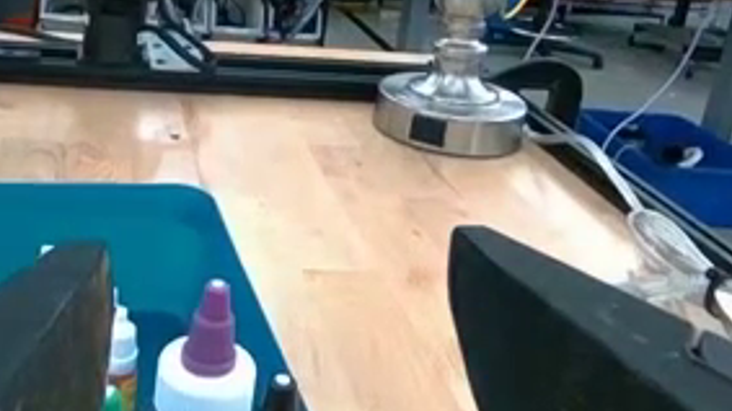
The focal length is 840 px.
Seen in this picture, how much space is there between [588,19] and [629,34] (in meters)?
0.203

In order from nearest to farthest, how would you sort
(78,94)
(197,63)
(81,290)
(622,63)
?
(81,290) → (78,94) → (197,63) → (622,63)

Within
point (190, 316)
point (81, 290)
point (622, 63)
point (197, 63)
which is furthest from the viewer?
point (622, 63)

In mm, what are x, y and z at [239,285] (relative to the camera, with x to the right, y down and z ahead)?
(-54, 33, 353)

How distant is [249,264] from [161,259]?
7.9 cm

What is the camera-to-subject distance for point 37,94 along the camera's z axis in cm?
68.5

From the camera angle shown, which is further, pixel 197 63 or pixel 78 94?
pixel 197 63

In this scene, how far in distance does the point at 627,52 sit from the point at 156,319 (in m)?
3.998

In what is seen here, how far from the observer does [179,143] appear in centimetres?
64.1

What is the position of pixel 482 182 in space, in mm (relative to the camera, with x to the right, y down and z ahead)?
(83, -19, 658)

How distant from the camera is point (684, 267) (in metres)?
0.516

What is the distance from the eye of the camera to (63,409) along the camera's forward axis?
0.077 meters

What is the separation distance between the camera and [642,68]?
392.9cm

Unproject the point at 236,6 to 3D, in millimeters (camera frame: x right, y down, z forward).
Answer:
(-368, -567, 2338)

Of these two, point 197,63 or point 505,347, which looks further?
point 197,63

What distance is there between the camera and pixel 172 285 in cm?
42.2

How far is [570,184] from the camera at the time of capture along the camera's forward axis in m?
0.685

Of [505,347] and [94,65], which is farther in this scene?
[94,65]

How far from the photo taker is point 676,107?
348.3 centimetres

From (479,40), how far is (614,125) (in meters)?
2.309

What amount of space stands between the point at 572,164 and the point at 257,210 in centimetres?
28.4

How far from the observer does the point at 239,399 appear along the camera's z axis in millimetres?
233

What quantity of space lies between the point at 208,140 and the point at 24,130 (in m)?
0.143
